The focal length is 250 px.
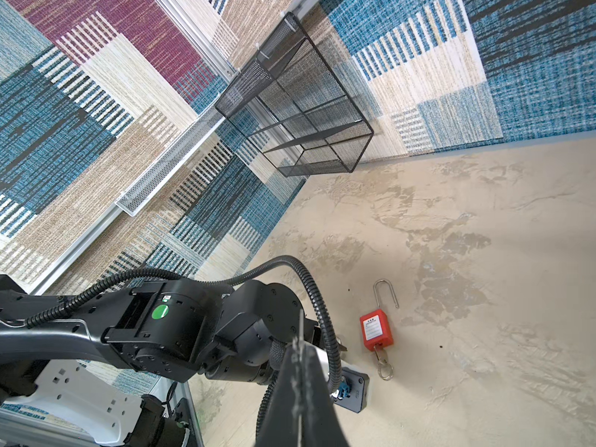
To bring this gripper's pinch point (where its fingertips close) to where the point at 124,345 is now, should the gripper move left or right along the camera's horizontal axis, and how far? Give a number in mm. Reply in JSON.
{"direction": "left", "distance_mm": 161}

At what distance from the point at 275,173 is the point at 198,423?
2.358 feet

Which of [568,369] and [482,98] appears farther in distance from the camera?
[482,98]

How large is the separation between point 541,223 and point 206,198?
0.80 meters

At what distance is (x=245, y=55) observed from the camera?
0.71m

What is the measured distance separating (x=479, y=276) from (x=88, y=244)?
861mm

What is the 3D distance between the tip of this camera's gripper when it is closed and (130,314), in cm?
24.2

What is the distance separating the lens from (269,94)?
0.77m

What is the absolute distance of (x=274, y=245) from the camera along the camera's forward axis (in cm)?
80.4

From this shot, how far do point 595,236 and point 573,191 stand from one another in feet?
0.23

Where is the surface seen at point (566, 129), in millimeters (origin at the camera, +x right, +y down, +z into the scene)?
(431, -142, 397)

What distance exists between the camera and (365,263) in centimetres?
49.5

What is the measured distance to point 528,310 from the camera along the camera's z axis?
28.7cm

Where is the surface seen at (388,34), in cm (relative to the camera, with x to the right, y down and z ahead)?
(16.6, -32.5, 45.6)

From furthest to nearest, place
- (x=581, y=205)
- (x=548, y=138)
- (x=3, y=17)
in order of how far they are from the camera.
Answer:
1. (x=3, y=17)
2. (x=548, y=138)
3. (x=581, y=205)

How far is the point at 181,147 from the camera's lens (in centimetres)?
74.5

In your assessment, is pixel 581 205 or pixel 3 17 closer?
pixel 581 205

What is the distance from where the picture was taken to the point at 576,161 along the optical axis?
34.6cm

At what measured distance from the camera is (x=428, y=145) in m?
0.58

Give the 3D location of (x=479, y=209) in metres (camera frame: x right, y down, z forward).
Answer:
(0.292, -0.021, 0.401)

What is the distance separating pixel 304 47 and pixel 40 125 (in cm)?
65.7

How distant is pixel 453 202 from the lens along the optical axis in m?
0.44

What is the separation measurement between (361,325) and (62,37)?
0.92 metres

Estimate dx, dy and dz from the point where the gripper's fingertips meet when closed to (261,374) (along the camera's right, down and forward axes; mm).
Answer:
(-41, 110, 192)

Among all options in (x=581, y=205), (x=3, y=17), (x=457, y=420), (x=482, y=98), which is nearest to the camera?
(x=457, y=420)

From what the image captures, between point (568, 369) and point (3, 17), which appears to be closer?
point (568, 369)

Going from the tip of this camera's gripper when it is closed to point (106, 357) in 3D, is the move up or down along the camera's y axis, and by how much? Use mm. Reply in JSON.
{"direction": "down", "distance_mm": 74}
